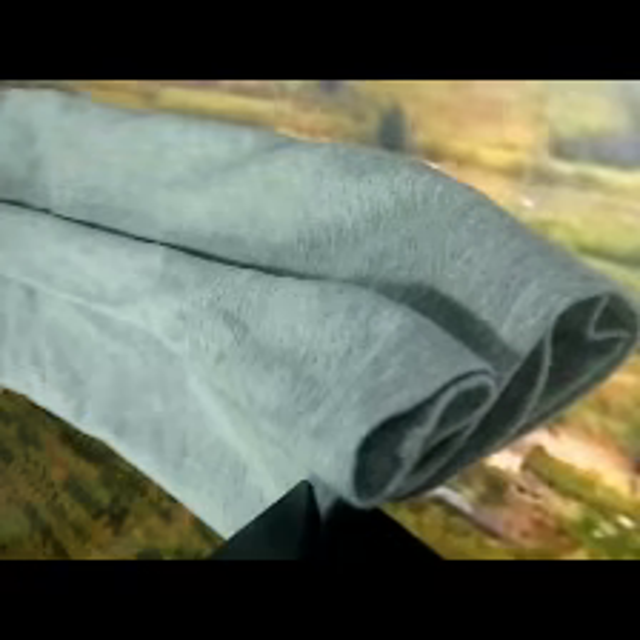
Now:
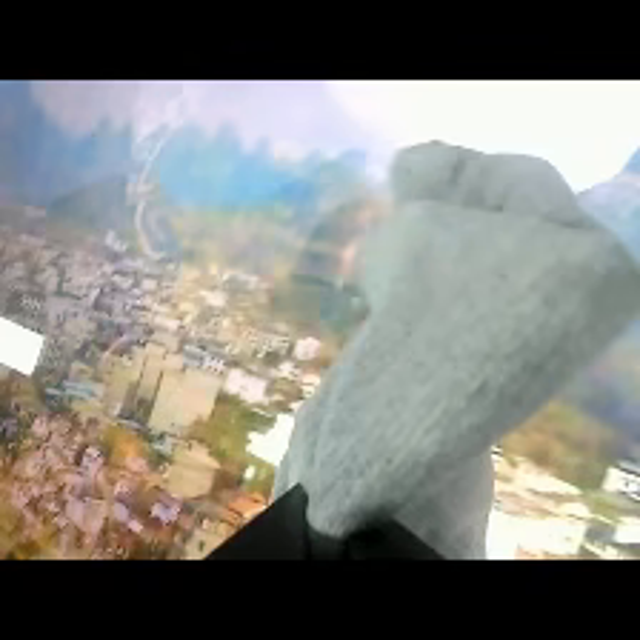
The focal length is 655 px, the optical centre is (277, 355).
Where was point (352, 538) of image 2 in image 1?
on the gripper
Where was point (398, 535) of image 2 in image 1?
on the gripper
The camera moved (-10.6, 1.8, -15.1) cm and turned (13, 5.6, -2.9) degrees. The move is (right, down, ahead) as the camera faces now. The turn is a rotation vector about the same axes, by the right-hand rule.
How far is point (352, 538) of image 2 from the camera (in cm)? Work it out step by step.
Same point in image 1: it moves with the camera, so can't triangulate
Depth by eye ~ 12.8 cm
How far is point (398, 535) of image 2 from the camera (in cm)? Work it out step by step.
Same point in image 1: it moves with the camera, so can't triangulate
Depth by eye ~ 12.4 cm
